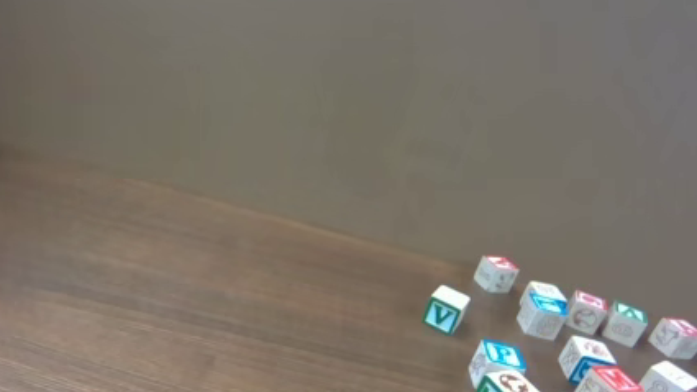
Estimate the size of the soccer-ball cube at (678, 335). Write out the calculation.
Actual size ≈ 3.8 cm
Opposite edges: (664, 354), (688, 323)
Size in the image = √((688 − 664)² + (354 − 323)²) = 39 px
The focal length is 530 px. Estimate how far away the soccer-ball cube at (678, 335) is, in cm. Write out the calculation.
Depth = focal length × actual size / size in the image = 530 × 3.8 / 39 = 51.6 cm
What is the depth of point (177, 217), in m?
0.578
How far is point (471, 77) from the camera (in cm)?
53.1
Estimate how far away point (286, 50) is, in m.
0.553
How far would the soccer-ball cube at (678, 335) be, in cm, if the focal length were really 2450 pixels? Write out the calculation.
Depth = focal length × actual size / size in the image = 2450 × 3.8 / 39 = 238.7 cm
